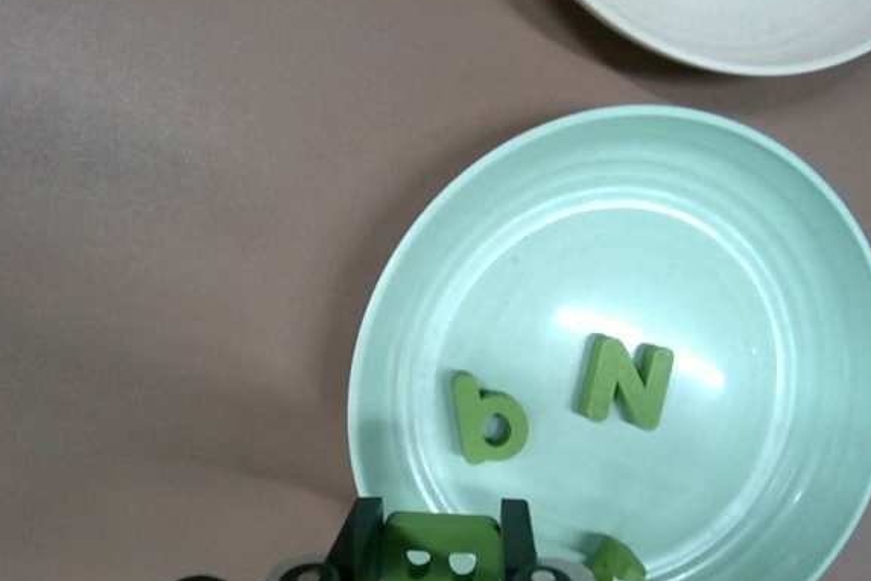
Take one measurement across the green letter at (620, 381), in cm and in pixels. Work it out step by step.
Real size ≈ 3.1 cm
Edges: (586, 375), (666, 391)
Size in the image = √((666 - 586)² + (391 - 375)²) = 82 px
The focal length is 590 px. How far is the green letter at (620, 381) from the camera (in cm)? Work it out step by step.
Distance from the camera = focal length · real size / size in the image = 590 · 3.1 / 82 = 22.3 cm
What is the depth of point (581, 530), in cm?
22.3
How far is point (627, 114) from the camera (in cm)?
18.5
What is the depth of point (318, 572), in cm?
12.3
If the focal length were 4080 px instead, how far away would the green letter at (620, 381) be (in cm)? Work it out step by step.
Distance from the camera = focal length · real size / size in the image = 4080 · 3.1 / 82 = 154.2 cm
